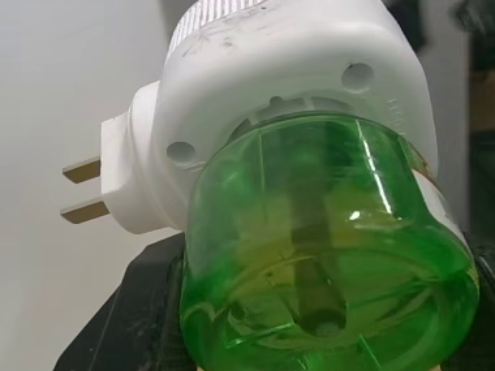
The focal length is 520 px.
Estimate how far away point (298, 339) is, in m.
0.070
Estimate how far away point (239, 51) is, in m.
0.083
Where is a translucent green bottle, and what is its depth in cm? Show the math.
Location: (330, 288)
Edges: (185, 257), (470, 257)
Apparent size = 470 − 185 = 285 px
True size ≈ 3.9 cm
Depth = focal length × true size ÷ apparent size = 520 × 3.9 ÷ 285 = 7.1 cm
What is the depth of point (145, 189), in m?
0.100
